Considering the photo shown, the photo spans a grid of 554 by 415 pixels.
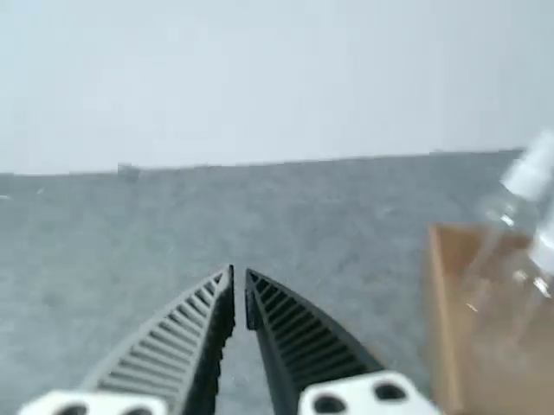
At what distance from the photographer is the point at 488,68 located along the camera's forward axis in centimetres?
45.2

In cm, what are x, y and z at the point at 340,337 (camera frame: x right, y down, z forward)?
(1.5, 3.0, 9.2)

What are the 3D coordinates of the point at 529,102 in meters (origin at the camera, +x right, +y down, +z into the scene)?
(0.311, -0.134, 0.481)

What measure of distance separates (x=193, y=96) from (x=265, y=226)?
0.202 m

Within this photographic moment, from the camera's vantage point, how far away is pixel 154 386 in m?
0.077

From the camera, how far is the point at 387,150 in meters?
0.543

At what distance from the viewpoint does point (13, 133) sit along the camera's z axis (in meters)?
0.548

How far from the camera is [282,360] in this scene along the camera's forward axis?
88 mm

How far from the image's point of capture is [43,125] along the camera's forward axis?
53.5cm

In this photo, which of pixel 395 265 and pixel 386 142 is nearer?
pixel 395 265

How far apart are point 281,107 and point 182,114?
13.2cm

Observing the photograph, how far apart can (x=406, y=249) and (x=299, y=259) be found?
107mm

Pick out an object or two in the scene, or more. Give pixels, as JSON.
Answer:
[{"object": "box", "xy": [450, 303]}]

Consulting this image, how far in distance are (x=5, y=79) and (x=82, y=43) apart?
123mm

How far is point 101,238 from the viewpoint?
426 millimetres

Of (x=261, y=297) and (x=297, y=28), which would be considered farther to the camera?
(x=297, y=28)

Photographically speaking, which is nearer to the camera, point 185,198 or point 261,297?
point 261,297

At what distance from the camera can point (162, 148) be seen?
549 mm
